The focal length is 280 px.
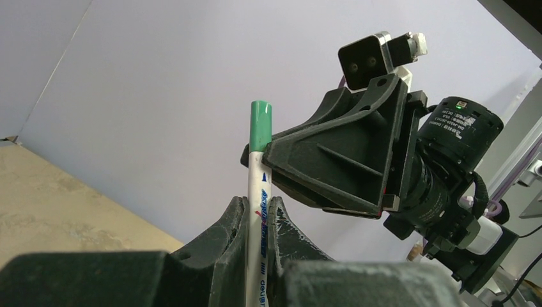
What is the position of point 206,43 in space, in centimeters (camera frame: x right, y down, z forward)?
(-15.8, -25.8, 62.9)

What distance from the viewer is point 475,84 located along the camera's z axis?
0.685 m

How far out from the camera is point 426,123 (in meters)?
0.252

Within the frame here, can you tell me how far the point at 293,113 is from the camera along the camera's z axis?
2.160ft

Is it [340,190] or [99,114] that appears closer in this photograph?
[340,190]

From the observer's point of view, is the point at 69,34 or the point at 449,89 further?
the point at 449,89

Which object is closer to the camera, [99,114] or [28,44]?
[28,44]

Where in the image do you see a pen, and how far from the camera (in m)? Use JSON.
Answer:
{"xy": [257, 211], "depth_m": 0.129}

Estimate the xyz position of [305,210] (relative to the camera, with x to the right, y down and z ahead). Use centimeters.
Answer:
(7.8, 13.7, 69.3)

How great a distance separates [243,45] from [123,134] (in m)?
0.354

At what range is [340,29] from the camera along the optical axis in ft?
2.112

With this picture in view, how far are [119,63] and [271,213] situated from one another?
2.204 feet

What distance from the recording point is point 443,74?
68.0 centimetres

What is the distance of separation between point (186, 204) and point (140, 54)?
36.8 centimetres

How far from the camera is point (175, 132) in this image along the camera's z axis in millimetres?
655

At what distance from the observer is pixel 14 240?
41.0cm

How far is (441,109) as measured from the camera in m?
0.245

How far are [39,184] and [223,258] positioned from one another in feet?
2.153
